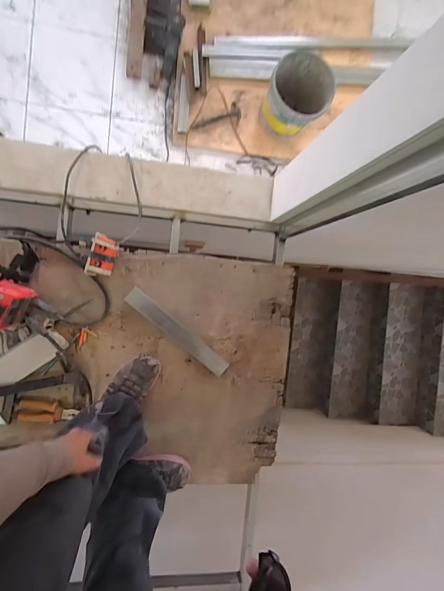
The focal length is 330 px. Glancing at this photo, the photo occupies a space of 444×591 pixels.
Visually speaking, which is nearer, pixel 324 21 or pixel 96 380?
pixel 96 380

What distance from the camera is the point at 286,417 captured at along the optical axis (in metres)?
2.497

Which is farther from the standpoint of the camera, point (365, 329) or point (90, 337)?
point (365, 329)

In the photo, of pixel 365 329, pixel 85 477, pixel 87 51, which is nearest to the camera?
pixel 85 477

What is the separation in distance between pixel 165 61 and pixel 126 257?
3.908 feet

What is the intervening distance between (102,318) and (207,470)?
0.551 meters

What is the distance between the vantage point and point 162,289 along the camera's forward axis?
37.71 inches

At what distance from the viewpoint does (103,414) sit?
78.4 centimetres

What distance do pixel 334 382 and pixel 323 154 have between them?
6.508ft

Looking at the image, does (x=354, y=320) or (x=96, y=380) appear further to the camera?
(x=354, y=320)

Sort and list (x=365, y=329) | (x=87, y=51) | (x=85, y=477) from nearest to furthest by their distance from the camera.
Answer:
1. (x=85, y=477)
2. (x=87, y=51)
3. (x=365, y=329)

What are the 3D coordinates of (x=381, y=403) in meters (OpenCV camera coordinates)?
(1.086, 0.741, 2.236)

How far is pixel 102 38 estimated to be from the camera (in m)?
1.533

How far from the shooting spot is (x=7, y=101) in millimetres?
1477

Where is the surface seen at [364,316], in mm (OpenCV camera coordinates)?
(1007, 146, 2303)

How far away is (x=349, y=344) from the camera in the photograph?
2363 mm

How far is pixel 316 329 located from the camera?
8.181 ft

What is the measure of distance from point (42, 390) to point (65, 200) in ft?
1.730

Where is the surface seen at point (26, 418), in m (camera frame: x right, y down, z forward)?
(-0.527, 0.331, 0.887)

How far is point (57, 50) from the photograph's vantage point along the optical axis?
4.947ft

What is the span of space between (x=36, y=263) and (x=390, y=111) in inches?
34.67

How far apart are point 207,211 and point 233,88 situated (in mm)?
988

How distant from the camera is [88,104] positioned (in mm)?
1536
